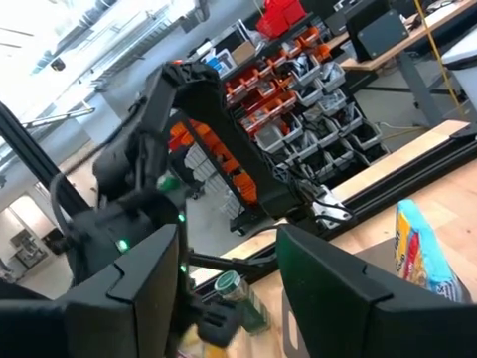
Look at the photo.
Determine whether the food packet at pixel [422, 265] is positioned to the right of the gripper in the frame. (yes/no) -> Yes
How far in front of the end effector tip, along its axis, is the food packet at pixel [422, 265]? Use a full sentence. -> Looking down the gripper's axis, the fingertips are behind the food packet at pixel [422, 265] by 0.150 m.
